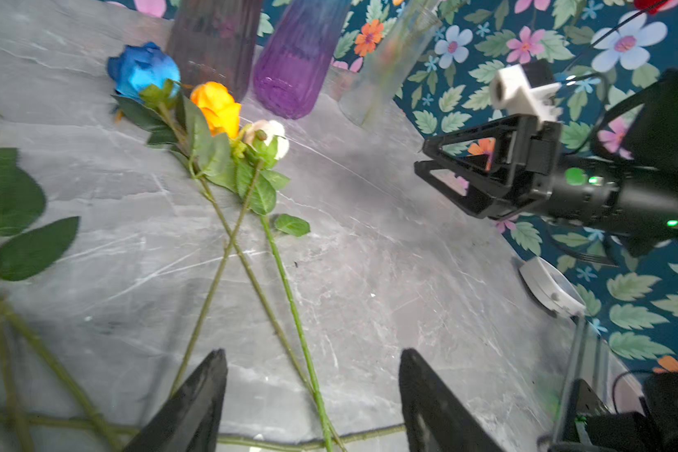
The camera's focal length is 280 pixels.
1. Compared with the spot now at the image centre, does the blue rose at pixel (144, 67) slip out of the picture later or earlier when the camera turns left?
Later
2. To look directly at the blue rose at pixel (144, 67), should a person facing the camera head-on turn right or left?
Right
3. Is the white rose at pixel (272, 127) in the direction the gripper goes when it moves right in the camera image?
No
